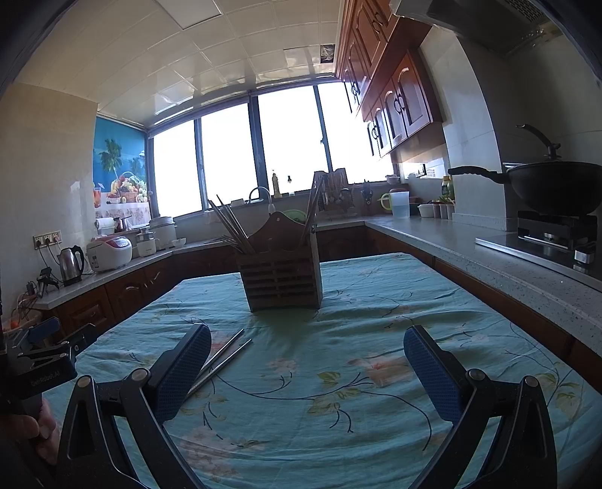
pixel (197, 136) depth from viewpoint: 207 cm
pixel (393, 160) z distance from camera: 182 cm
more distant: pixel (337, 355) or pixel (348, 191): Pixel (348, 191)
